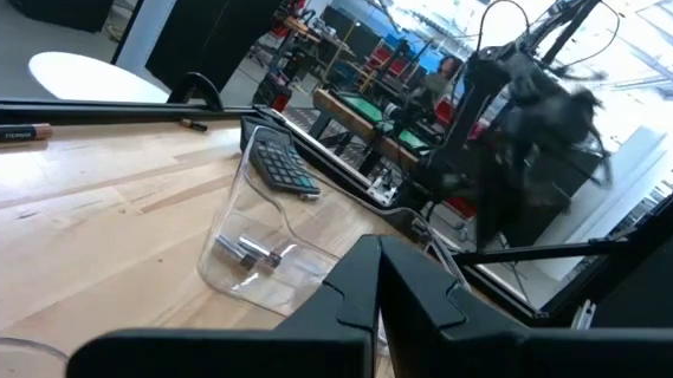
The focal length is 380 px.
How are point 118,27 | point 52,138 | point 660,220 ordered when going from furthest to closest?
point 118,27 → point 660,220 → point 52,138

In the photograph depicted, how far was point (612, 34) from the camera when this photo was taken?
3.77m

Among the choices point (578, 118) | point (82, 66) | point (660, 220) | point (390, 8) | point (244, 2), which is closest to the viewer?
point (578, 118)

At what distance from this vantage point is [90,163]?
38.4 cm

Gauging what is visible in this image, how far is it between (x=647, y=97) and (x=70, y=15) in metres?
5.68

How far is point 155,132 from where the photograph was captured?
517mm

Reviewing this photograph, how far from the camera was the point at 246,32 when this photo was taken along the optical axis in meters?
3.16

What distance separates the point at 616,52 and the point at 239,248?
5.07m

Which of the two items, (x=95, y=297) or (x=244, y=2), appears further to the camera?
(x=244, y=2)

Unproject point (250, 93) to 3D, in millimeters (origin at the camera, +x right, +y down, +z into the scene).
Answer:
(-961, -1064, 4292)

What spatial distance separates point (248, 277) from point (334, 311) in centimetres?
33.7

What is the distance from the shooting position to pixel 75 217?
317 millimetres

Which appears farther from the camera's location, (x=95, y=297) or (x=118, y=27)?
(x=118, y=27)

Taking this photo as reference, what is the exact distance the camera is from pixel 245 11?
299.9cm

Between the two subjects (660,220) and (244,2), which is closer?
(660,220)

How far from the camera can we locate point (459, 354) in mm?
52

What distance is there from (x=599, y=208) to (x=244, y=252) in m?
4.53

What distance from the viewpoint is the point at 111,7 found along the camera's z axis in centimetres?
364.5

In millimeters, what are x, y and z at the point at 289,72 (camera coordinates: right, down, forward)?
(-587, -1453, 4778)

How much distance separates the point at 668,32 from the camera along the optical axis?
3760 millimetres

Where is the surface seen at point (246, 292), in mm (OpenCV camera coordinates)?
(-84, 97, 361)

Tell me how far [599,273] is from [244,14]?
303.0cm

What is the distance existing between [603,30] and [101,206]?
15.613 ft
